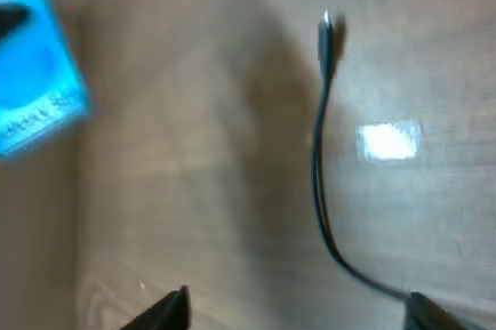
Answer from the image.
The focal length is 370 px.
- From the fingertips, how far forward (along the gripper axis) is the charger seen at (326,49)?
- 196 millimetres
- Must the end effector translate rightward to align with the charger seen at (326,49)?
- yes
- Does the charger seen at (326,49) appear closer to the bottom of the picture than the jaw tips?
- no
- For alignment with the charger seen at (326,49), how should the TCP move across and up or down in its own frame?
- right: 19 millimetres, up: 43 millimetres
